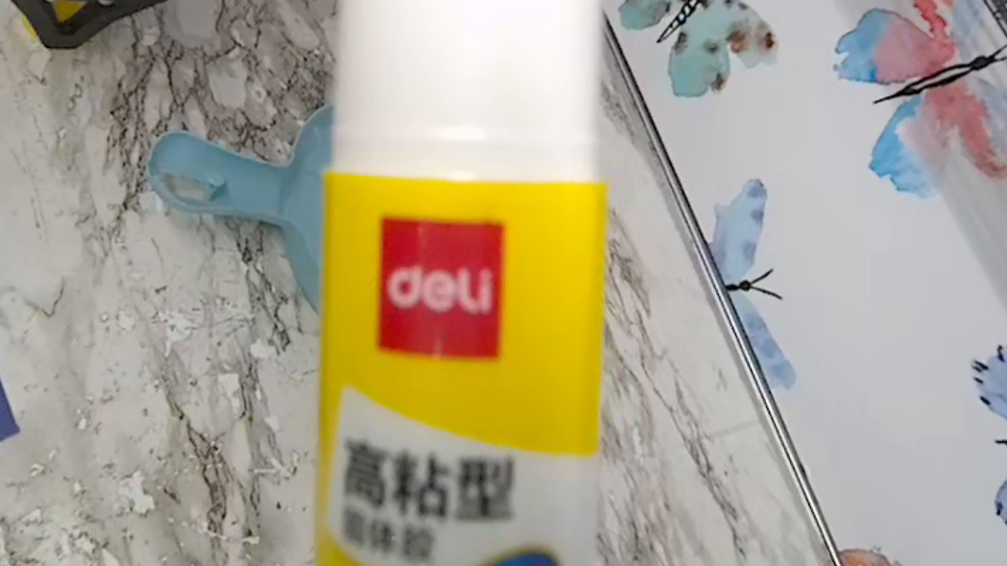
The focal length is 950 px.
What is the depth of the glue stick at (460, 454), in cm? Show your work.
Real size ~ 2.0 cm
Edge pixels: (319, 450), (594, 458)
Apparent size = sqrt((594 - 319)**2 + (458 - 450)**2) = 275 px
Depth = focal length * real size / apparent size = 950 * 2.0 / 275 = 6.9 cm
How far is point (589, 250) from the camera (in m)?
0.069
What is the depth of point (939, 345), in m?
0.595
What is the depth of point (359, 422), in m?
0.068
